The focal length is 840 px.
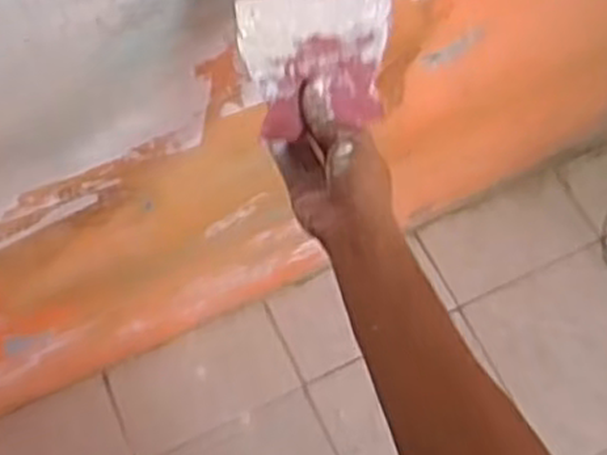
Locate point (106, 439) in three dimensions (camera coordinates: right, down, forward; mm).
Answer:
(-317, 331, 1380)

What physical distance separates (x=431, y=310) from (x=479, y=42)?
1.597 feet

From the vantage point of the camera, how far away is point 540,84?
1144mm

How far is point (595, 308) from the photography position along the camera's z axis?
4.959 feet

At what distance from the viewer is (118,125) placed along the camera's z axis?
0.724m

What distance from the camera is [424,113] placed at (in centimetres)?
102.8

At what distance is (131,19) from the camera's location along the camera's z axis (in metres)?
0.586

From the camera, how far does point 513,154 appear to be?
4.528 ft

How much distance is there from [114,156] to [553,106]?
0.748m

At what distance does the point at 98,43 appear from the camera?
596 millimetres

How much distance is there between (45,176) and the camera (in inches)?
29.14

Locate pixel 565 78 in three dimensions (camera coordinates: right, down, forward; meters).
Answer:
(0.365, -0.214, 1.180)

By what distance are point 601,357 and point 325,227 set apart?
1.058 meters

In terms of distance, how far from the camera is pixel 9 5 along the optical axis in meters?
0.515

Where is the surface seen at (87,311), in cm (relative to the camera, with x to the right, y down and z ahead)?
(-28.8, 10.6, 111.9)
